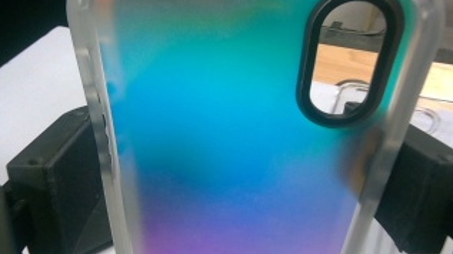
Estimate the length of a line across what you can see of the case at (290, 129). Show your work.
True size ~ 7.7 cm
Endpoints: (95, 129), (405, 129)
Size in pixels = 405 - 95 = 310 px
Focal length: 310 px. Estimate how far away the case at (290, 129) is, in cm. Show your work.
Distance from the camera = focal length * true size / size in pixels = 310 * 7.7 / 310 = 7.7 cm
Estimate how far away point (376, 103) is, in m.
0.07
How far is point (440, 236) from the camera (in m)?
0.08
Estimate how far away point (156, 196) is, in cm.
8.8
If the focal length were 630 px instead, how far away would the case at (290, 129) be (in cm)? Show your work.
Distance from the camera = focal length * true size / size in pixels = 630 * 7.7 / 310 = 15.6 cm
